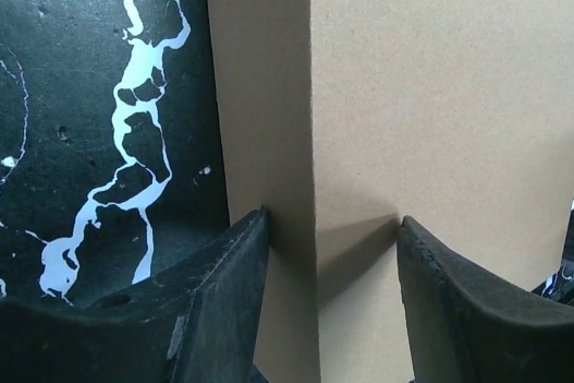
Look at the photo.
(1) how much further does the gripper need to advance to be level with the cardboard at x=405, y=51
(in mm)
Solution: 25
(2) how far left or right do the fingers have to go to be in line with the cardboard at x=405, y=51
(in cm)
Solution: 2.2 right
